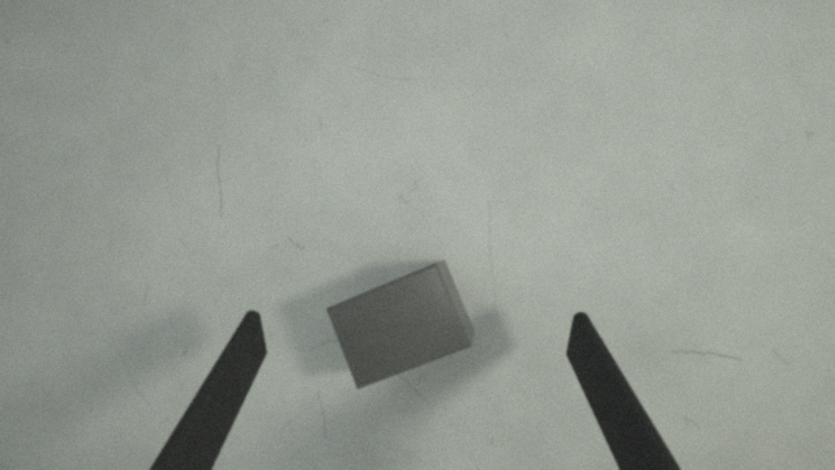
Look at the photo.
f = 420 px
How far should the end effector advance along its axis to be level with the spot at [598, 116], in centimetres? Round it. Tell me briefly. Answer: Looks like 5 centimeters.
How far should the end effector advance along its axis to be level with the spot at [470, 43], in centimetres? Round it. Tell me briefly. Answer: Looks like 7 centimeters.
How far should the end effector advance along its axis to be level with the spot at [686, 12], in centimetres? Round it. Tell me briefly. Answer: Looks like 6 centimeters.
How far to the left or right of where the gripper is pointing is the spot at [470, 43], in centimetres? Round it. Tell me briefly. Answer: Around 2 centimeters to the right.
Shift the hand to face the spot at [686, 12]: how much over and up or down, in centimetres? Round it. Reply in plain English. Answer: 10 centimeters to the right and 9 centimeters up to line up with the spot at [686, 12].
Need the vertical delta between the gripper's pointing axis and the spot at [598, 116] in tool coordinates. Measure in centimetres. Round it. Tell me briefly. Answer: Should be 6 centimeters up.
